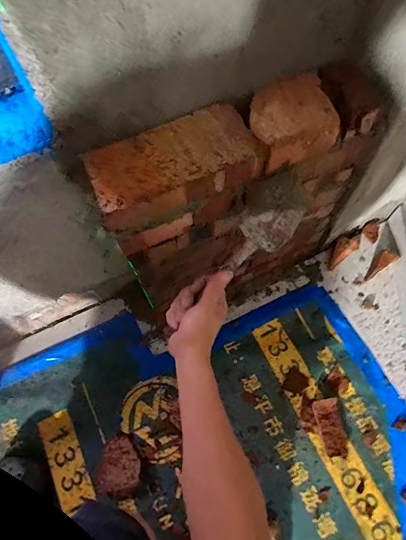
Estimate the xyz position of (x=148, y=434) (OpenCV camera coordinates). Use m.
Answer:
(-0.113, 0.341, 0.787)

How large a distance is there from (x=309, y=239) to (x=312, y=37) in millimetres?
429

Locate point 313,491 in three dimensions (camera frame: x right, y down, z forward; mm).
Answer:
(213, 429, 735)

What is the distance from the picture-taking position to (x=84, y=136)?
465mm

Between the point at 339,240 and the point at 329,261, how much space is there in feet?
0.189

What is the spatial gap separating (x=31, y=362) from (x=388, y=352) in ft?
2.570

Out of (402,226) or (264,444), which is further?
(402,226)

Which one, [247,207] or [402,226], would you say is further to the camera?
[402,226]

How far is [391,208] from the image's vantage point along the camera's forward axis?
910mm

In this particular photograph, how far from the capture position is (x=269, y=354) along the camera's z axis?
834mm

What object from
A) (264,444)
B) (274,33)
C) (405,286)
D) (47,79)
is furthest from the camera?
(405,286)

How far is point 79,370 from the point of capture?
84.1cm

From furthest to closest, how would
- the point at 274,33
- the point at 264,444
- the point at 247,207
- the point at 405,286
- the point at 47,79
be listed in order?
the point at 405,286 → the point at 264,444 → the point at 247,207 → the point at 274,33 → the point at 47,79

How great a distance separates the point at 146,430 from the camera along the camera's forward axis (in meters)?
0.791

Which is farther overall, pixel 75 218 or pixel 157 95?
pixel 75 218

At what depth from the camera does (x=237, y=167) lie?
1.574 feet

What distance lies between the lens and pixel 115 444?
74.1 cm

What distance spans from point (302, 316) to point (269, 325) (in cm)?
7.9

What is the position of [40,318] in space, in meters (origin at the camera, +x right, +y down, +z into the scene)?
(-0.368, 0.110, 0.860)

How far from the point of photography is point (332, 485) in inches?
28.77

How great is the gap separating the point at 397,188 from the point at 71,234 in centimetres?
66.2

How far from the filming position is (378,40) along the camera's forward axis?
494 mm

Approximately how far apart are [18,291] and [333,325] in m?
0.659
